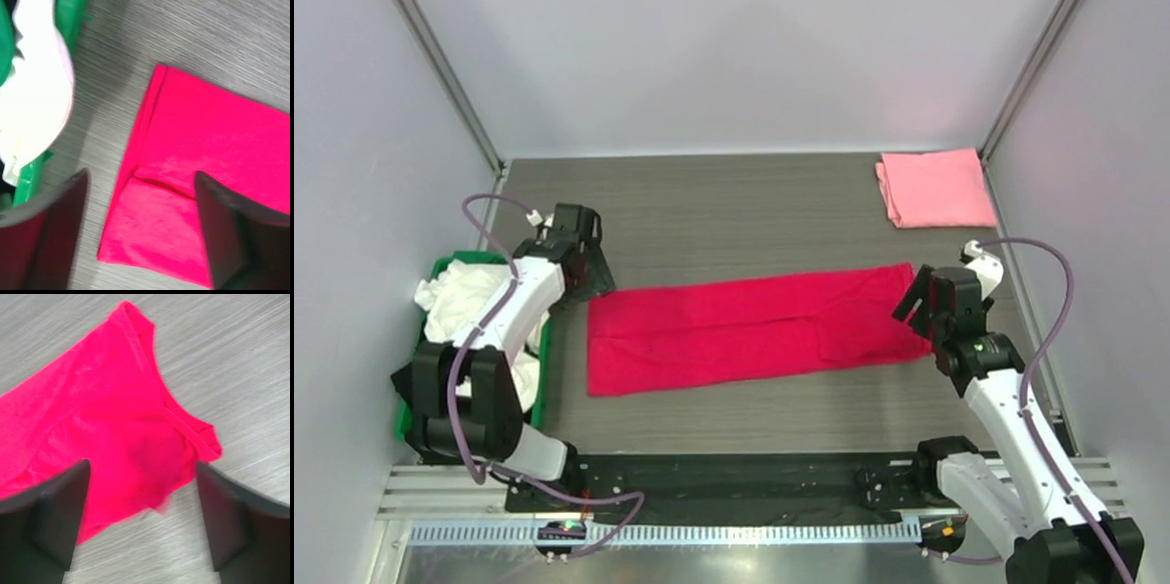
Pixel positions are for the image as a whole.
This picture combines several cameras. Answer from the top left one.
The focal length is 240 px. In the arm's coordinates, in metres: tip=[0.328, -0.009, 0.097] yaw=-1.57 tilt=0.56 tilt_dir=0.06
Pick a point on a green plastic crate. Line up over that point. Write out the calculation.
Green plastic crate: at (29, 182)
Spot straight below the gripper: (147, 139)
Error right in the picture ≈ -0.087 m
Error up in the picture ≈ -0.018 m
Picture right, in the arm's axes = (cos(yaw), sin(yaw)) = (cos(-1.57), sin(-1.57)) = (0.001, -1.000)
Picture up, in the arm's axes = (-sin(yaw), cos(yaw)) = (1.000, 0.001)
Move = error right × picture right + error up × picture up = -0.087 × (0.001, -1.000) + (-0.018) × (1.000, 0.001) = (-0.018, 0.087) m
Target = tip + move = (0.328, -0.009) + (-0.018, 0.087) = (0.310, 0.078) m
Distance to move = √((-0.018)² + 0.087²) = 0.089 m
Already lined up (within 0.02 m)? 0.089 ≥ 0.02, so no
